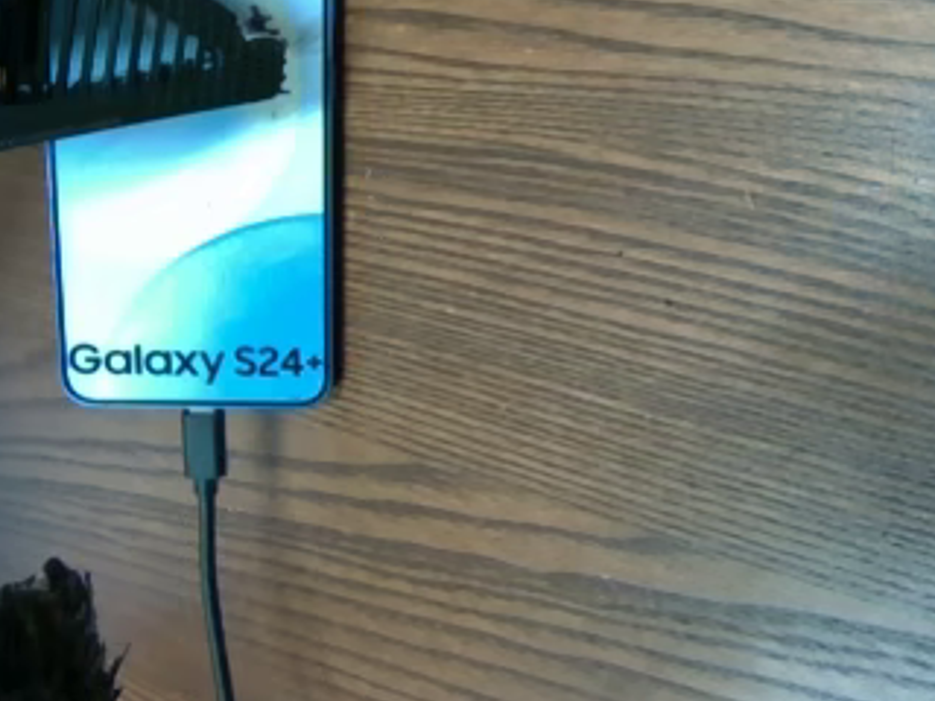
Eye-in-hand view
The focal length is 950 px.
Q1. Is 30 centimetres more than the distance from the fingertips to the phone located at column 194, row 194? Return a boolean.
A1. True

